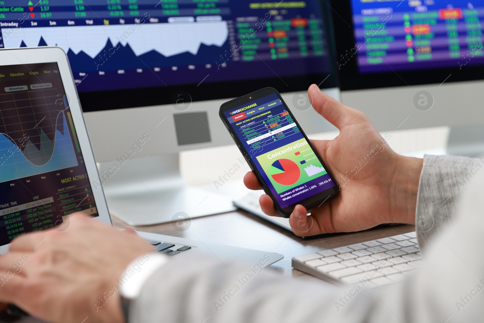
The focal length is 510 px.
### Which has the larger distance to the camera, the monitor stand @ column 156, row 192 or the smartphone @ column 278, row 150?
The monitor stand, I'd say.

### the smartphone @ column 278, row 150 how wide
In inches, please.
roughly 3.0 in

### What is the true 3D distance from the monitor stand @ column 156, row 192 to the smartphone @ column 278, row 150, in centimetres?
I'd say 26.8 cm.

